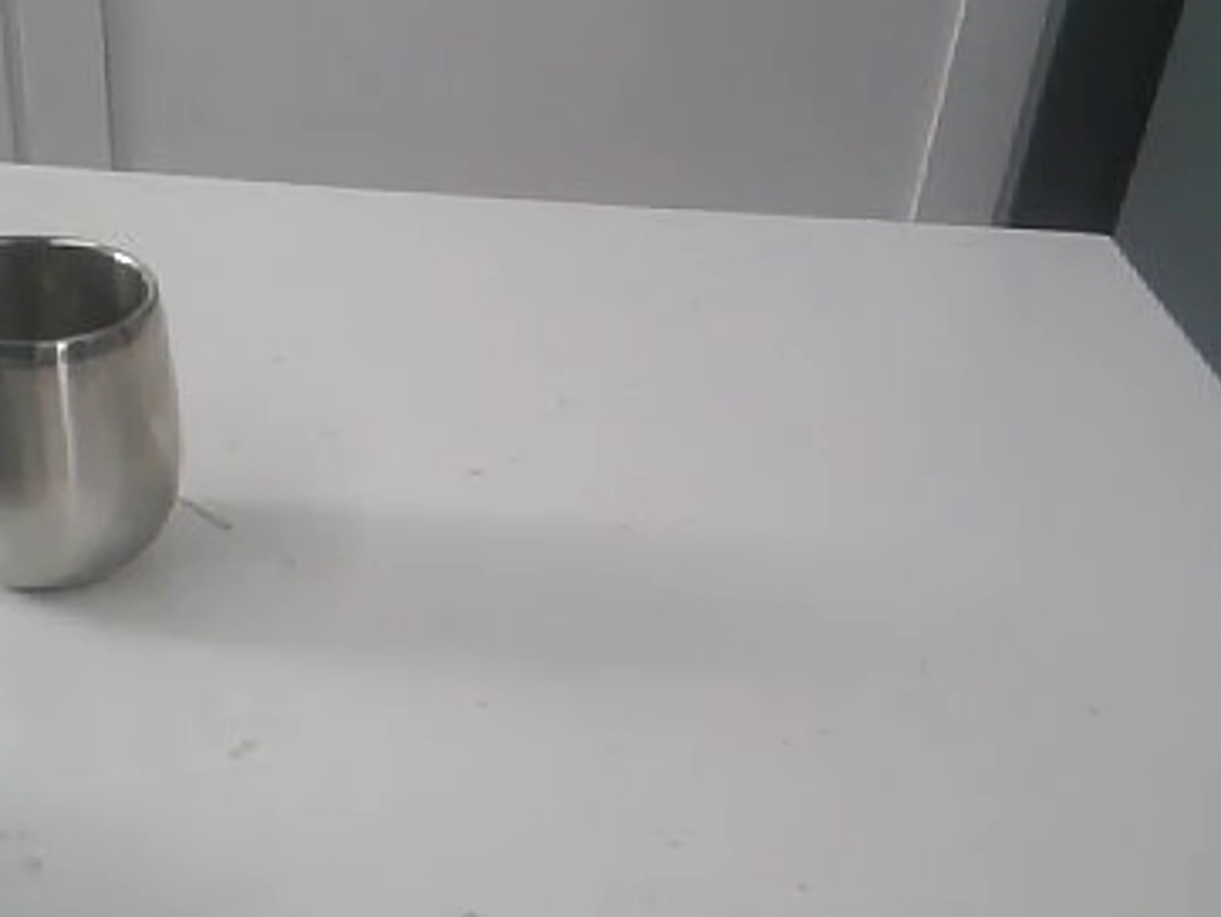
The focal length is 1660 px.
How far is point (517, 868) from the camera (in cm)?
36.8
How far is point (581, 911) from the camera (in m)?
0.36
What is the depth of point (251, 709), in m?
0.41
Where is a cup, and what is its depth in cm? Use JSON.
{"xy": [35, 409], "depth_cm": 40.8}
